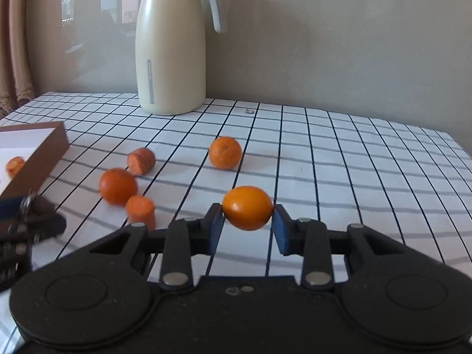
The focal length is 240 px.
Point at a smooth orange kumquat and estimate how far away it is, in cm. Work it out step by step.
Pixel: (248, 207)
Edge pixels: (230, 190), (265, 225)
Span in pixels = sqrt((265 - 230)**2 + (225 - 190)**2) = 49 px
True span ~ 2.9 cm
Distance = focal length * true span / span in pixels = 240 * 2.9 / 49 = 14.2 cm
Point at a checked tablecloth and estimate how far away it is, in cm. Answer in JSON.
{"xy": [367, 165], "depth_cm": 32.4}
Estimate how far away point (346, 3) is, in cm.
38.3
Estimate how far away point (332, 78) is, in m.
0.47
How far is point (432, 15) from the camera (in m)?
0.35
